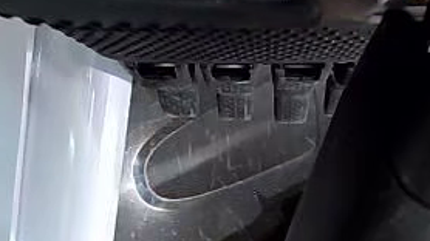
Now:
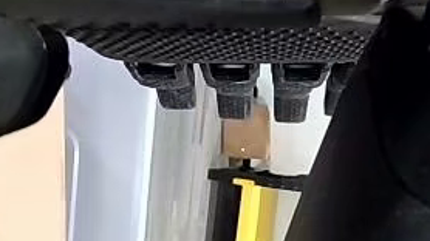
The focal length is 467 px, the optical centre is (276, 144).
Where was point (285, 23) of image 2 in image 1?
on the gripper
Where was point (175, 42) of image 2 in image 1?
on the gripper
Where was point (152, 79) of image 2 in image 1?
on the gripper
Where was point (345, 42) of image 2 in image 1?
on the gripper
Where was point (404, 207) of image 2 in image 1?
on the gripper
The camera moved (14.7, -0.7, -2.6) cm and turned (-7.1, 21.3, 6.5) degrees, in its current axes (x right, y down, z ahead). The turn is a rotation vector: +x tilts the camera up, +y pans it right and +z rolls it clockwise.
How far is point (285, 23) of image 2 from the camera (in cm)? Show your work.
Match in image 1: it moves with the camera, so can't triangulate
Depth ~ 6.6 cm
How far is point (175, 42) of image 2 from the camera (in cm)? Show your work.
Match in image 1: it moves with the camera, so can't triangulate
Depth ~ 9.8 cm
